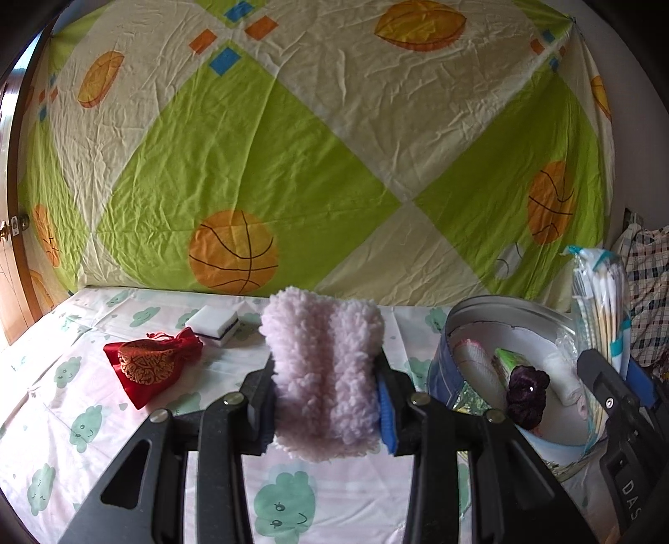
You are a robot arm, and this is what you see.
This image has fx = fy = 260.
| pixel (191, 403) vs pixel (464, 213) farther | Pixel (464, 213) |
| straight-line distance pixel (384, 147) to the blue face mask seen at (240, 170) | No blue face mask in view |
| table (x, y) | (125, 419) |
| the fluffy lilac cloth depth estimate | 0.093 metres |
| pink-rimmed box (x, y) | Not in the image |
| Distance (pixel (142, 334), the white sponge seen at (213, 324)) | 0.132 metres |
